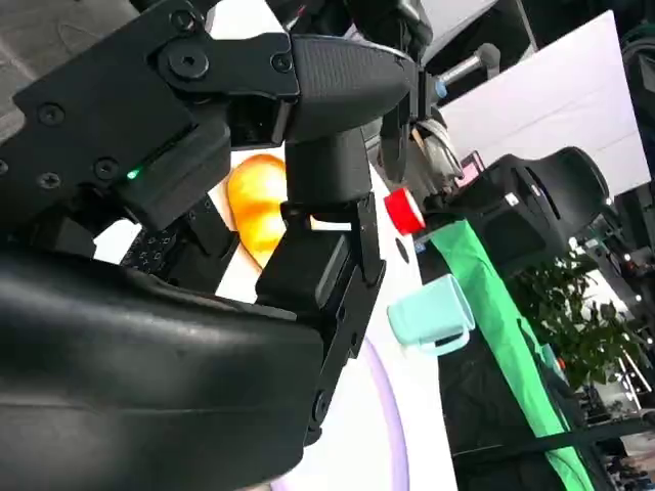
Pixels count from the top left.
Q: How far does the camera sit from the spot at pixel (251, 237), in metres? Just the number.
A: 0.289
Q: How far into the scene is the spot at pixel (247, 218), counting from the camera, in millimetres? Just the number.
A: 293
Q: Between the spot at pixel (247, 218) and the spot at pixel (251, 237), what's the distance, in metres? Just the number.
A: 0.015
